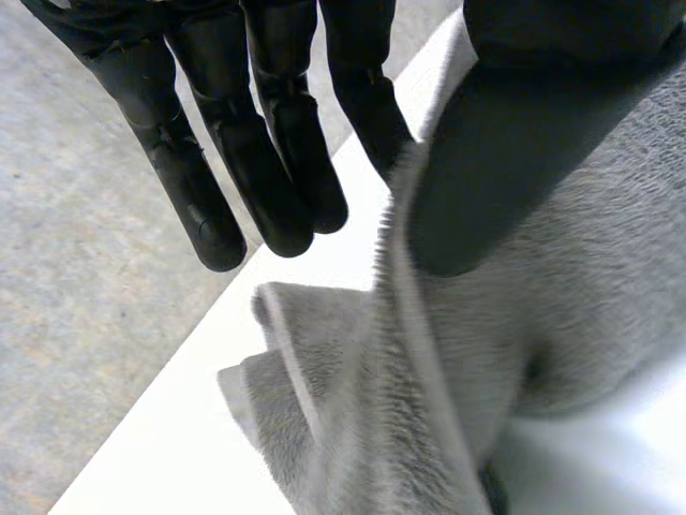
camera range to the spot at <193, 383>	55 cm
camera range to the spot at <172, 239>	65 cm
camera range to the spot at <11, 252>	55 cm
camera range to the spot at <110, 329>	62 cm
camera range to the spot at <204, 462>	42 cm
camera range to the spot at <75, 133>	58 cm
